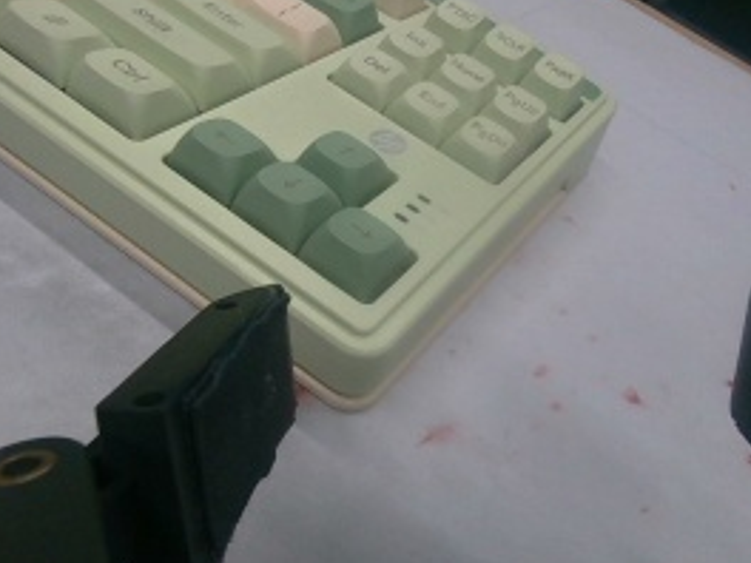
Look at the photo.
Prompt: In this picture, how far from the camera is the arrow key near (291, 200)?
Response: The camera is 13.0 centimeters from the arrow key near (291, 200).

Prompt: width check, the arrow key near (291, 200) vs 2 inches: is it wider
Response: No.

